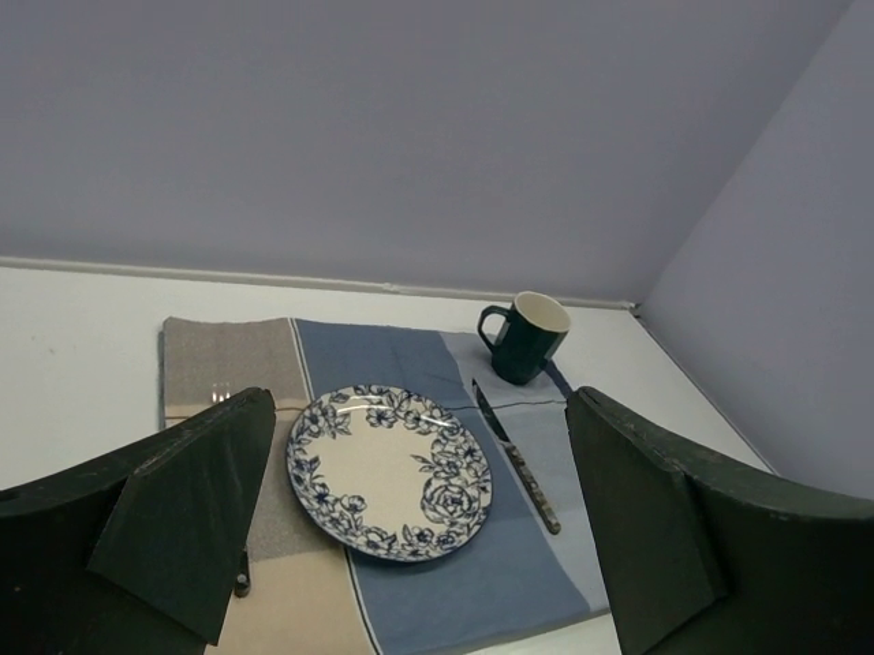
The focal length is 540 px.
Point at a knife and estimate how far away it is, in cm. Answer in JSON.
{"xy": [514, 456], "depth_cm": 62.4}
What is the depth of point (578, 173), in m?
0.82
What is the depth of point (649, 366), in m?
0.91
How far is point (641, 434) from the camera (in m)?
0.10
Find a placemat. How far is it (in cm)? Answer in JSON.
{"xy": [325, 599], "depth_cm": 43.2}
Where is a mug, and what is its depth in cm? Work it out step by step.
Position in the image: (536, 326)
Edges: (491, 351), (568, 318)
Size in pixels = sqrt((568 - 491)**2 + (351 - 318)**2) = 84 px
Real size ~ 11.1 cm
Depth = focal length * real size / size in pixels = 540 * 11.1 / 84 = 71.4 cm
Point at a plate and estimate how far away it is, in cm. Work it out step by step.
Position in the image: (389, 474)
Edges: (288, 439), (490, 506)
Size in pixels = sqrt((490 - 288)**2 + (506 - 439)**2) = 213 px
Real size ~ 21.4 cm
Depth = focal length * real size / size in pixels = 540 * 21.4 / 213 = 54.3 cm
